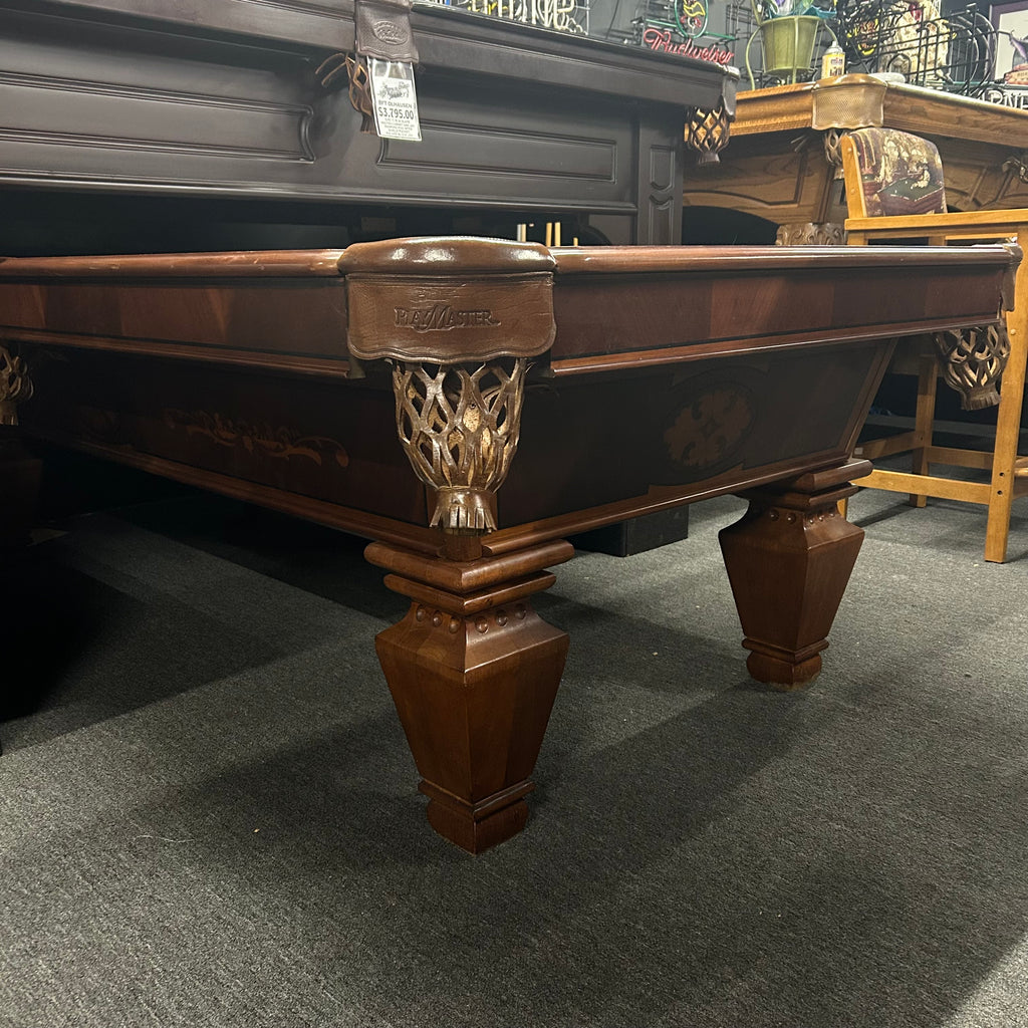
Let me know whether the tapered wooden leg seen at [474, 684] exceeds 0.4 feet in width. Return a boolean.
True

The embossed playmaster logo seen at [443, 318] or the tapered wooden leg seen at [474, 684], which one's closer? Reply in plain English.
That would be the embossed playmaster logo.

How far into the scene is the price tag seen at [394, 99], counting from the camera? Reply in plain English.
Somewhere near 9.2 feet.

For the price tag seen at [394, 99], is its width over 0.5 feet? Return a boolean.
False

size check: the price tag seen at [394, 99] or the tapered wooden leg seen at [474, 684], which wins? Reply in plain English.
Looks like the tapered wooden leg.

What's the length of the vector from the price tag seen at [394, 99] to the embossed playmaster logo seen at [443, 318]? Reply in plain English.
approx 3.7 feet

What's the camera depth reading for the decorative wood inlay medallion seen at [256, 437]? Reply in plain English.
Roughly 7.9 feet.

